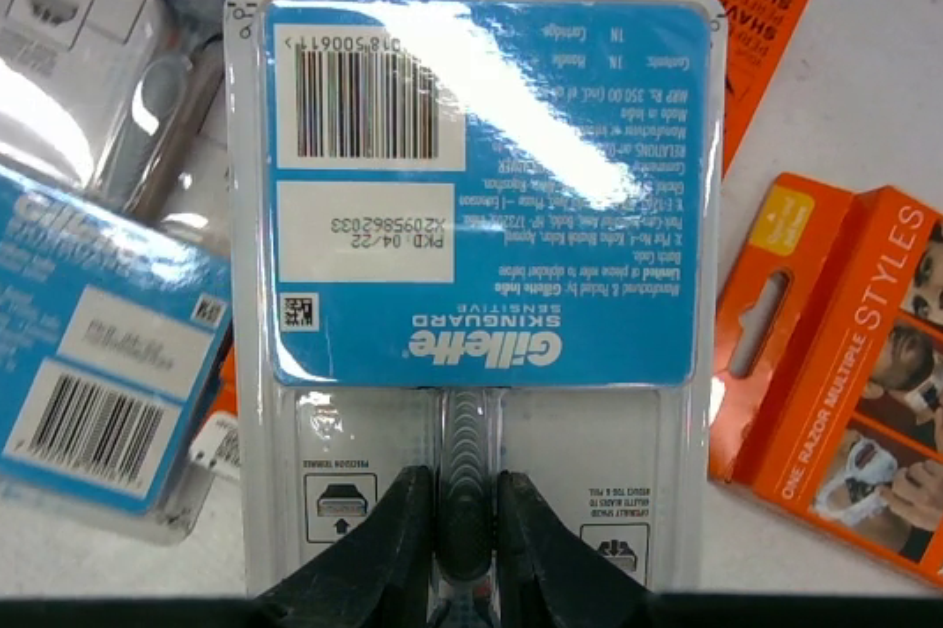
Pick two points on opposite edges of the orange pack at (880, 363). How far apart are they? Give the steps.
Actual size ≈ 10.6 cm
Edge pixels: (870, 551), (890, 188)
Apparent size = √((890 - 870)² + (551 - 188)²) = 364 px
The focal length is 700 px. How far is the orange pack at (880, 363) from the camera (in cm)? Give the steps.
Distance from the camera = focal length · actual size / apparent size = 700 · 10.6 / 364 = 20.4 cm
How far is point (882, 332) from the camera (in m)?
0.20
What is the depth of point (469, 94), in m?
0.12
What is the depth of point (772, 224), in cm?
21.4
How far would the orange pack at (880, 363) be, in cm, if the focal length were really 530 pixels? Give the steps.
Distance from the camera = focal length · actual size / apparent size = 530 · 10.6 / 364 = 15.4 cm
